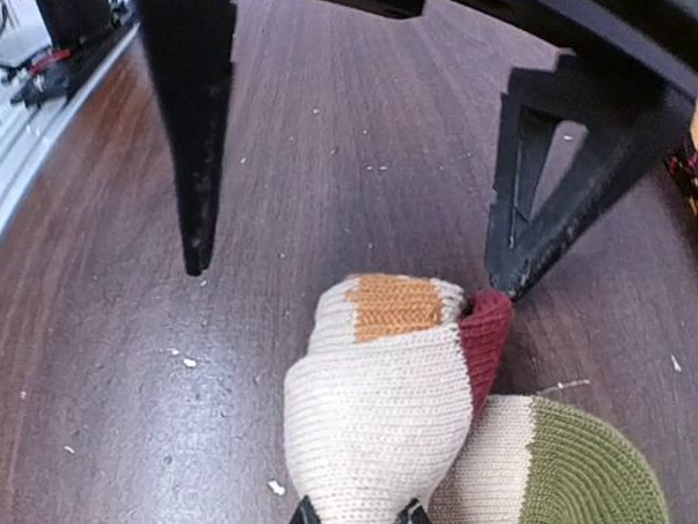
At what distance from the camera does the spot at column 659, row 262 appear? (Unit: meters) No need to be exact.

Seen from the camera, the spot at column 659, row 262 lies at a depth of 0.15 metres.

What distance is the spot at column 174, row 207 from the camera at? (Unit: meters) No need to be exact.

The z-distance from the camera to the spot at column 174, row 207 is 0.19 metres.

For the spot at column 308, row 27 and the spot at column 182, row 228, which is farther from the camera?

Of the spot at column 308, row 27 and the spot at column 182, row 228, the more remote from the camera is the spot at column 308, row 27.

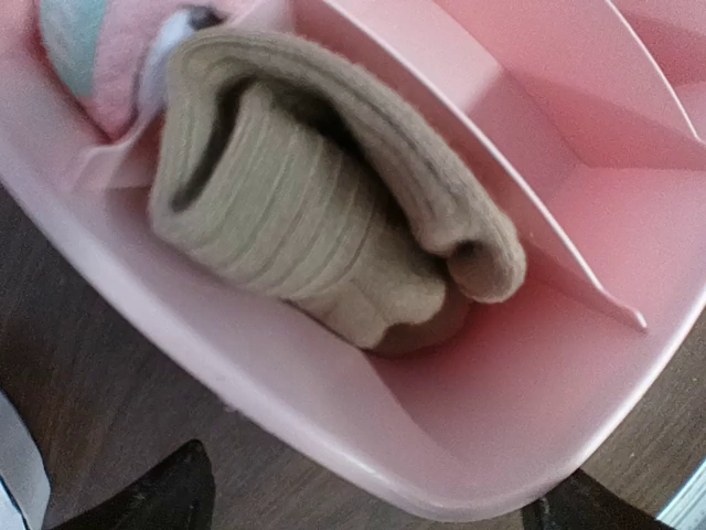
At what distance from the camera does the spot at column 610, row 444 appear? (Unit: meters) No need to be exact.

Seen from the camera, the spot at column 610, row 444 lies at a depth of 0.18 metres.

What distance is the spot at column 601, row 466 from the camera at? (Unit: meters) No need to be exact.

The z-distance from the camera to the spot at column 601, row 466 is 0.19 metres.

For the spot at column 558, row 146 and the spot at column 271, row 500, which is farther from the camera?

Of the spot at column 558, row 146 and the spot at column 271, row 500, the more remote from the camera is the spot at column 271, row 500.

